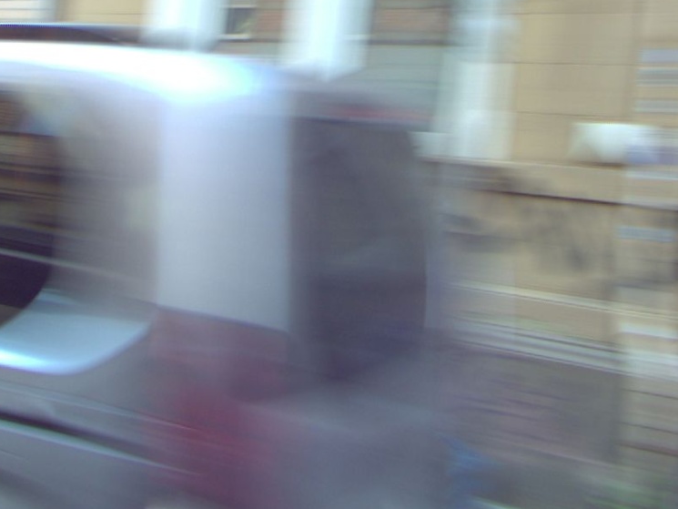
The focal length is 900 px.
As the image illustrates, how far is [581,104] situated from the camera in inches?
192

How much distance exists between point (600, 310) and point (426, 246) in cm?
271

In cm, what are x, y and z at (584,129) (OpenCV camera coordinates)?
(128, -64, 486)

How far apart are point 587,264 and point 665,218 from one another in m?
0.46

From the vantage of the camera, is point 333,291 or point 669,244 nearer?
point 333,291

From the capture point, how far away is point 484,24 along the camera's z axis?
4376 millimetres

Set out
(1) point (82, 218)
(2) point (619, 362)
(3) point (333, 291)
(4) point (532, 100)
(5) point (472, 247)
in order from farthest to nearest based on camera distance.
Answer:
1. (4) point (532, 100)
2. (2) point (619, 362)
3. (5) point (472, 247)
4. (3) point (333, 291)
5. (1) point (82, 218)

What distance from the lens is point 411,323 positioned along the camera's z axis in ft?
7.03

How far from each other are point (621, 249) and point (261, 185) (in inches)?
138

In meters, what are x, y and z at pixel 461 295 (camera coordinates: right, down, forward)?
(0.34, 0.11, 2.58)

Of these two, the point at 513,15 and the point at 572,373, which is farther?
the point at 513,15

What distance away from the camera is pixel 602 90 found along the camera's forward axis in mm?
4814

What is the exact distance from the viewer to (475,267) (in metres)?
2.78

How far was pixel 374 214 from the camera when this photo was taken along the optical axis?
2.02 meters

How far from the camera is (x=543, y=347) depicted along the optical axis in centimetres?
483

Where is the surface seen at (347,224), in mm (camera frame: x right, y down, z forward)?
(15, -64, 1946)

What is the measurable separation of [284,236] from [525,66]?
12.1 ft

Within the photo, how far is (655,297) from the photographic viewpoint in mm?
4823

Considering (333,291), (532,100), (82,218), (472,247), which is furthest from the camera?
(532,100)

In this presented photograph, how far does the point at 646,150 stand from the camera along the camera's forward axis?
190 inches

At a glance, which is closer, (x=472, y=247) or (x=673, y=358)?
(x=472, y=247)

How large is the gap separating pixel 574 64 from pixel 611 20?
0.90 ft

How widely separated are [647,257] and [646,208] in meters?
0.24
